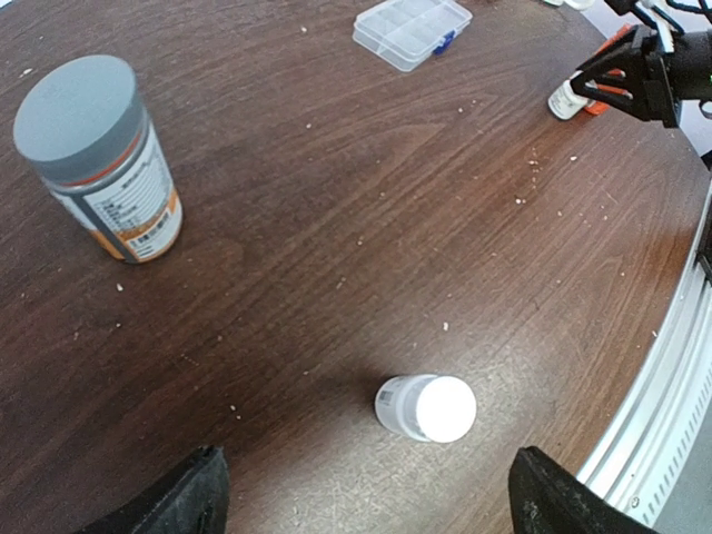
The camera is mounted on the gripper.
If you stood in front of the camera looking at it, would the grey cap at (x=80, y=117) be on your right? yes
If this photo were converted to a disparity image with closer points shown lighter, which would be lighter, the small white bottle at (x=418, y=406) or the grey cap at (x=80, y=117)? the grey cap
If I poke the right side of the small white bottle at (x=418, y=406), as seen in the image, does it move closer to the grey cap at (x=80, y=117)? yes
